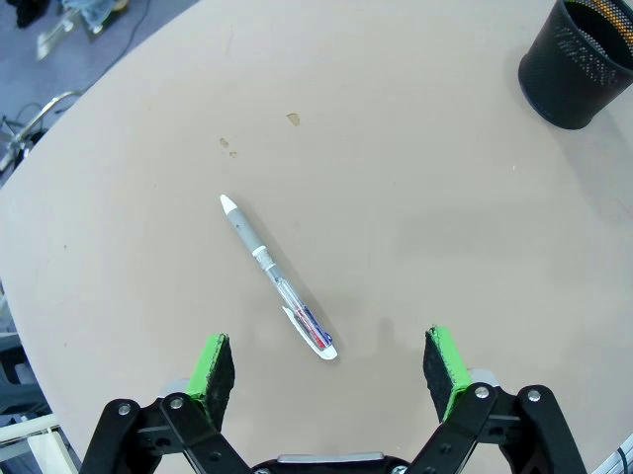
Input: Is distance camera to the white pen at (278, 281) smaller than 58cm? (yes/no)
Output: yes
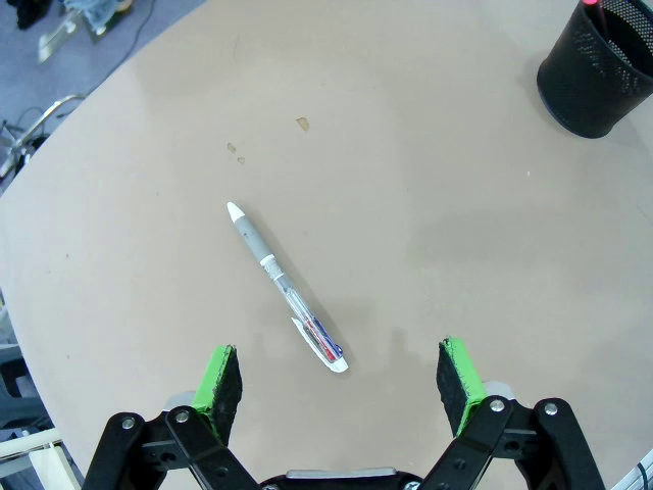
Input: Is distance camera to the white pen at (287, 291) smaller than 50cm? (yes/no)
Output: yes
